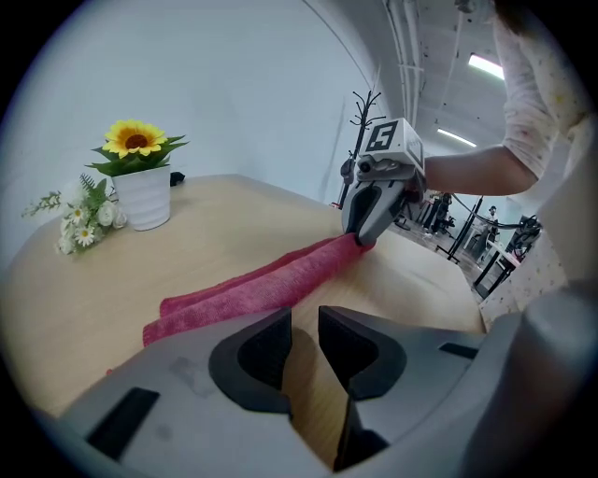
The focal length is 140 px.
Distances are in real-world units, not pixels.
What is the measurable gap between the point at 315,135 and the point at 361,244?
121.9cm

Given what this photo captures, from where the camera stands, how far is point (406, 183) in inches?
6.21

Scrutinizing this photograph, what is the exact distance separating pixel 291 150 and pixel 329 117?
1.846ft

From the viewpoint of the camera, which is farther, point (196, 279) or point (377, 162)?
point (377, 162)

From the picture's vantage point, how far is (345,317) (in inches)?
3.45

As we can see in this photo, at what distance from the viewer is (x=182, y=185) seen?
40.8 cm

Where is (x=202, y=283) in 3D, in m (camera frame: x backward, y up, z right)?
(-0.123, -0.046, -0.101)

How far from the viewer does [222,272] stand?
0.468ft

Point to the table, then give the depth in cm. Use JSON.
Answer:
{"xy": [216, 225], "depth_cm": 22.2}

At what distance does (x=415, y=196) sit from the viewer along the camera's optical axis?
17.3 centimetres

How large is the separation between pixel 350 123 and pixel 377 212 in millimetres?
1792

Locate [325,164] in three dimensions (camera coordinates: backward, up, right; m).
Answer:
(-1.329, 0.750, 0.248)

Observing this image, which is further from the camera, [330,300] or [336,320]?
[330,300]

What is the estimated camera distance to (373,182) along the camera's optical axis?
0.202 metres

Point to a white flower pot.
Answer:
(145, 197)

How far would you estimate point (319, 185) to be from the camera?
1.414 meters

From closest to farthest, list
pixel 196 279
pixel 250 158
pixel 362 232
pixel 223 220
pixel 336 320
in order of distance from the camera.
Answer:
pixel 336 320, pixel 196 279, pixel 362 232, pixel 223 220, pixel 250 158

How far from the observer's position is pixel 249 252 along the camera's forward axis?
0.180m

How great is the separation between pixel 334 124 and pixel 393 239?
1.370m
